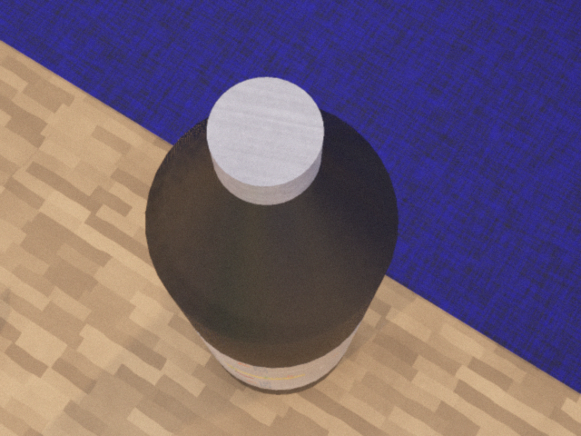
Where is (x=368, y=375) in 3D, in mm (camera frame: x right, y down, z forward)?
(47, 95, 503)

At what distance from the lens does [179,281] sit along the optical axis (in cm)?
27.2

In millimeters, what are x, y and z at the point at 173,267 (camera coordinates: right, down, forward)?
(-38, 16, 272)

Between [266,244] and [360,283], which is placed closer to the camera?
[266,244]

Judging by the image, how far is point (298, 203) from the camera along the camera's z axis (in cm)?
23.0

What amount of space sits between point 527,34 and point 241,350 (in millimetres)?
1377

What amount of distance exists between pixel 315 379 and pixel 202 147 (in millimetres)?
231

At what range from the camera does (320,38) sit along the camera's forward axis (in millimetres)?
1543

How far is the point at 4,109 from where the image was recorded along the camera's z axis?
551 mm

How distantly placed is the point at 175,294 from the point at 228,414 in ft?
0.777

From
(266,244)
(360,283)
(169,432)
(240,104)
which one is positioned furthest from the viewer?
(169,432)

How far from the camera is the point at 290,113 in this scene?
0.214m

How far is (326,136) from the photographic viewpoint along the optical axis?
0.825 ft

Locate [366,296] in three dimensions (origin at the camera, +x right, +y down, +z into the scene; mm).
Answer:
(25, 26, 278)

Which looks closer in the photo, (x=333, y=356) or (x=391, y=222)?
(x=391, y=222)

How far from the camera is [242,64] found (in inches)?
60.16

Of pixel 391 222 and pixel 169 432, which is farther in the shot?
pixel 169 432

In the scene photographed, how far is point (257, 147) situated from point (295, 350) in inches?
4.34

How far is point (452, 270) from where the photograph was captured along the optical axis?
4.661ft

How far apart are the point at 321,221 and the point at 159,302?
0.291 metres

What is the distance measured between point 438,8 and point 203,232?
1.402m

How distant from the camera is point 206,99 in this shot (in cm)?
150.8

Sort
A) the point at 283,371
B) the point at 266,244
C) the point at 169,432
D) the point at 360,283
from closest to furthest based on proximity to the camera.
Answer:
1. the point at 266,244
2. the point at 360,283
3. the point at 283,371
4. the point at 169,432
